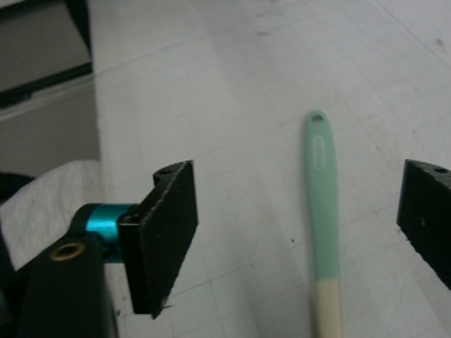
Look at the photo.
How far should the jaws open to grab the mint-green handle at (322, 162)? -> 1.6 centimeters.
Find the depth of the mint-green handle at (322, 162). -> 18.6 centimeters.
